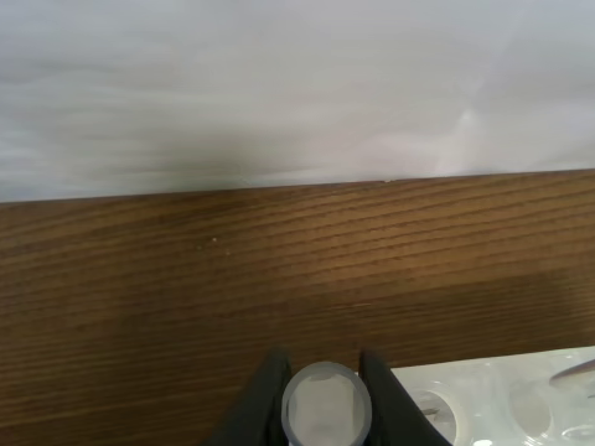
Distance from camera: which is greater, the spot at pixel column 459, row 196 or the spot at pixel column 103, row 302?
spot at pixel column 459, row 196
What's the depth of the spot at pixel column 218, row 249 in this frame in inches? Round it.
9
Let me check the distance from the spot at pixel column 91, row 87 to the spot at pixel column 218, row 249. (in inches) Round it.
4
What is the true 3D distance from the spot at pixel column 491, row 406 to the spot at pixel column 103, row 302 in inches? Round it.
8
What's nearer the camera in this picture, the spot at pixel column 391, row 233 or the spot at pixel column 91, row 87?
spot at pixel column 91, row 87
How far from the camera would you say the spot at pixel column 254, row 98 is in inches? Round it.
8
